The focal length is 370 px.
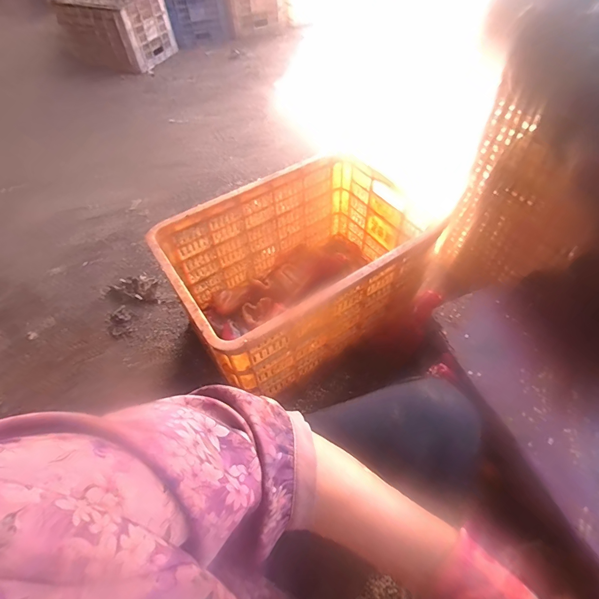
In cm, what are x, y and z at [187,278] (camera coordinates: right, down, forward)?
(-26.5, -5.0, 87.1)

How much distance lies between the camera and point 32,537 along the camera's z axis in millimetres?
126

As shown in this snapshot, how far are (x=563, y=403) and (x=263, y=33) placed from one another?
2.432 meters

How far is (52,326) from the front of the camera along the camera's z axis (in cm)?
96.7

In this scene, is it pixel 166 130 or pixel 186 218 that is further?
pixel 166 130

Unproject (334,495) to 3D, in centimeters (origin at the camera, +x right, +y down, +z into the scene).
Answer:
(3.0, 16.7, 31.4)

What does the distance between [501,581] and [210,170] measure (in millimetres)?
1344

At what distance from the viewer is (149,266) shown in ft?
3.607

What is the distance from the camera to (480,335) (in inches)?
19.68

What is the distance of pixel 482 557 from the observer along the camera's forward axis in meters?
0.287

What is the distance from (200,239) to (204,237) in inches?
0.43

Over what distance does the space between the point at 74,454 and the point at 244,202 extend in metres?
0.709

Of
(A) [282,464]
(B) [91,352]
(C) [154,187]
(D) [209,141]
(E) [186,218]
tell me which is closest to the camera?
(A) [282,464]

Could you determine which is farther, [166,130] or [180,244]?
[166,130]

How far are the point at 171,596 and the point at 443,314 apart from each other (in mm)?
453

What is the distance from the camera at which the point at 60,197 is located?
1248 mm

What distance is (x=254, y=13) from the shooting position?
207.8 centimetres

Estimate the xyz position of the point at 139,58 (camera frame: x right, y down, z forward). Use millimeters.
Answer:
(-791, -1193, 1828)

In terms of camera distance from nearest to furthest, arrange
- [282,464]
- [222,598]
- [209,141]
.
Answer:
[222,598], [282,464], [209,141]

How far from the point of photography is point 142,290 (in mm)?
1017

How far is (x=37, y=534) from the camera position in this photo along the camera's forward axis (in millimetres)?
128

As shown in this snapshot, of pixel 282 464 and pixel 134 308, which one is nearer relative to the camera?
pixel 282 464

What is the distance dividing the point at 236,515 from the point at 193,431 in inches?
2.48
